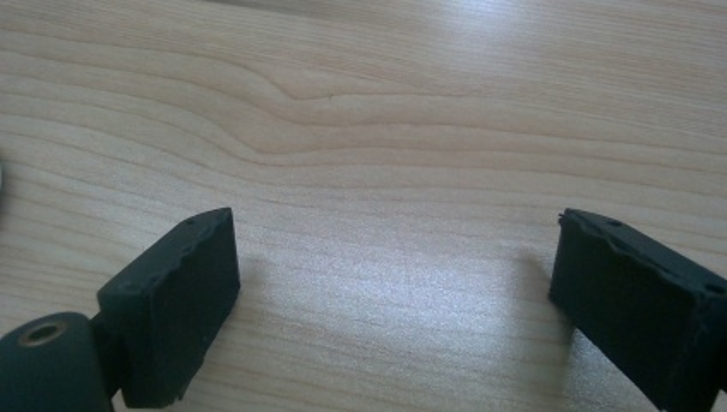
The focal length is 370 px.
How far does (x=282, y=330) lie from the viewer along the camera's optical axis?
9.6 centimetres

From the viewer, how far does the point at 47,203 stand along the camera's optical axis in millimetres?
113

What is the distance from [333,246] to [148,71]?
0.101 m

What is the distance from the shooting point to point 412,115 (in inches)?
5.08

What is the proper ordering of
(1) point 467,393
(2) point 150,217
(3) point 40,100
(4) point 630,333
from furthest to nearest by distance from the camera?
(3) point 40,100, (2) point 150,217, (1) point 467,393, (4) point 630,333

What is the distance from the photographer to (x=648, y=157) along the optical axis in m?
0.121

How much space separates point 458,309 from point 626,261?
4.2cm

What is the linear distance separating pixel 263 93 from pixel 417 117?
0.056 metres

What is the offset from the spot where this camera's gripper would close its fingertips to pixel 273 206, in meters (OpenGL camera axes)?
(-0.036, 0.006, 0.000)

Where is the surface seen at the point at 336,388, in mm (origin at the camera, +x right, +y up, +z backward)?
(-6, -44, -90)

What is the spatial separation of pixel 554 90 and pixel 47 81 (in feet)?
0.612

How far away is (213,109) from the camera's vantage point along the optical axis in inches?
5.15

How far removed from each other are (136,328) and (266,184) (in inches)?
2.57

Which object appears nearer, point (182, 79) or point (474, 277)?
point (474, 277)

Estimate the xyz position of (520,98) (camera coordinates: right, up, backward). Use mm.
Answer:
(56, 38, -133)

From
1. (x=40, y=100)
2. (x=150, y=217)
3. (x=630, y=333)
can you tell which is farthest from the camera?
(x=40, y=100)

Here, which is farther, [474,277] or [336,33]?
[336,33]

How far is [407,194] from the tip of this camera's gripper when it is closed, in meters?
0.011

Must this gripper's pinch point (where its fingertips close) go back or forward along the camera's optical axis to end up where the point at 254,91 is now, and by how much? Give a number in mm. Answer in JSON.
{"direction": "forward", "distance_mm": 22}

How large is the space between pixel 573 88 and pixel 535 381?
0.103m

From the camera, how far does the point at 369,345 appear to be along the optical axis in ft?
0.309

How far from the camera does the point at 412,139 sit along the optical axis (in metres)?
0.124

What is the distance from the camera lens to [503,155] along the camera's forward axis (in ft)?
0.399

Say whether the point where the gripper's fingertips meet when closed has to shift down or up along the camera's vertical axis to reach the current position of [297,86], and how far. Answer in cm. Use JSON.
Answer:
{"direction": "up", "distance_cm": 5.0}

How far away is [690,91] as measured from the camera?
134 mm

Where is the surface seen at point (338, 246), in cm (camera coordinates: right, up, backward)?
(-0.7, -1.2, -10.7)
